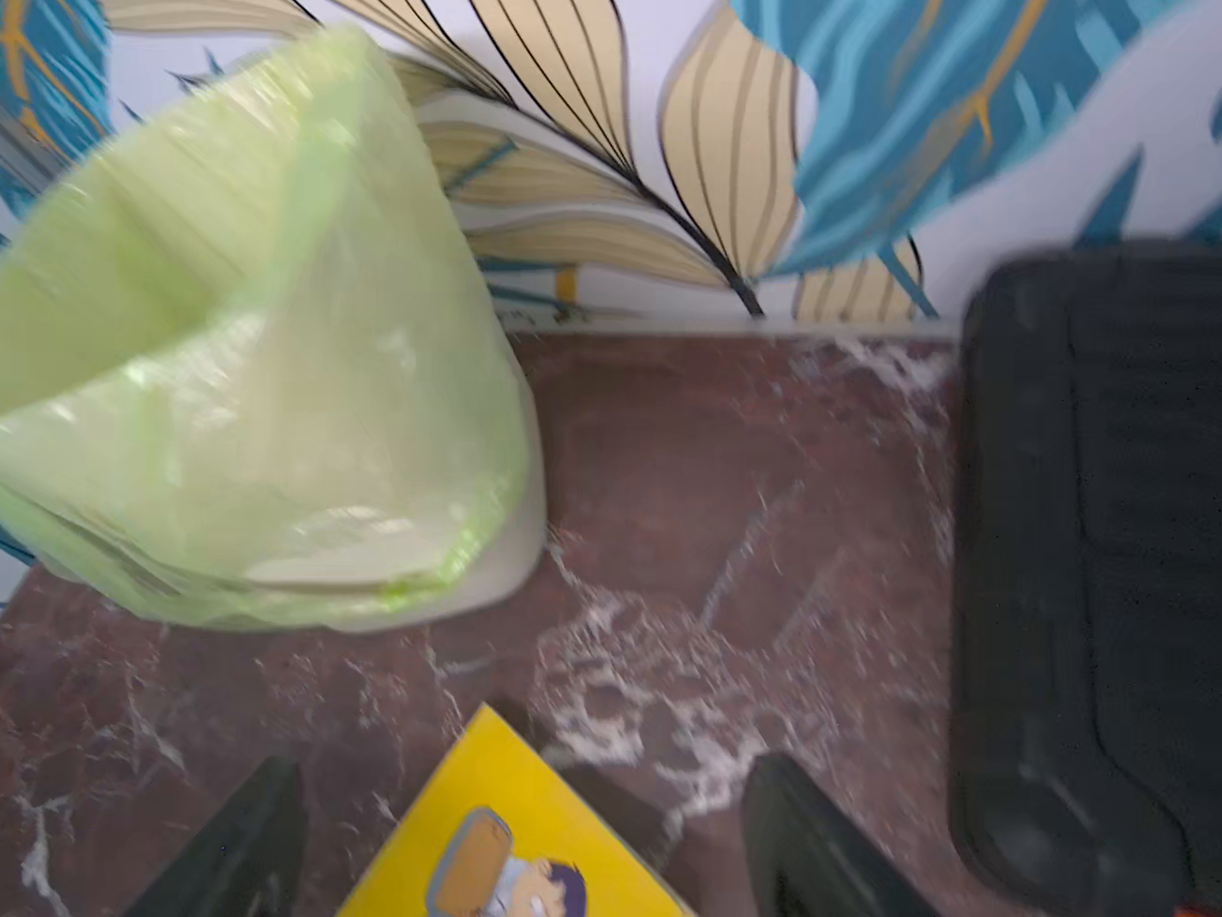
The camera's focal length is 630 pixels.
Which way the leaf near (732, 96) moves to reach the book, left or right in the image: left.
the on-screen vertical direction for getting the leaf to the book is down
